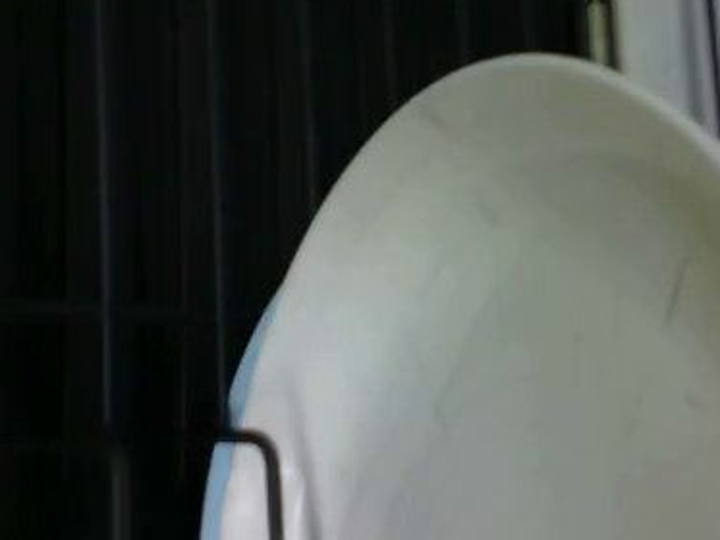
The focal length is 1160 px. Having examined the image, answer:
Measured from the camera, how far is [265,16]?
0.342 metres

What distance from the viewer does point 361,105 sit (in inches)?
14.17

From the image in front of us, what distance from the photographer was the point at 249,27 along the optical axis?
1.112 feet

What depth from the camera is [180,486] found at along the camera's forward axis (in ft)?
1.030

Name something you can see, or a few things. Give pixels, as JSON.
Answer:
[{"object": "plate", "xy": [578, 440]}]

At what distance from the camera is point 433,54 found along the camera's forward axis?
37.7cm
